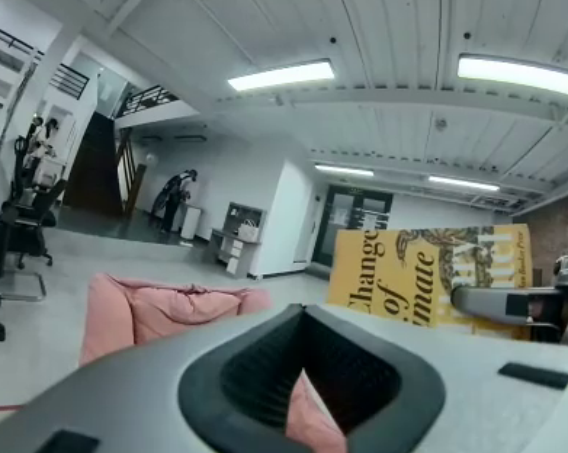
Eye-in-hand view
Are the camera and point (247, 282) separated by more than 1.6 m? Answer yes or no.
yes

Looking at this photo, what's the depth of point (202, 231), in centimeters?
457.2 cm

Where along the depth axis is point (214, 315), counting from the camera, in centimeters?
72.2 cm

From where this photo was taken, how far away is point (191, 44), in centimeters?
196.0 cm

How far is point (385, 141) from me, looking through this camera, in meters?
3.167 m

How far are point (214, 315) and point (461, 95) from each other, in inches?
106.8 in

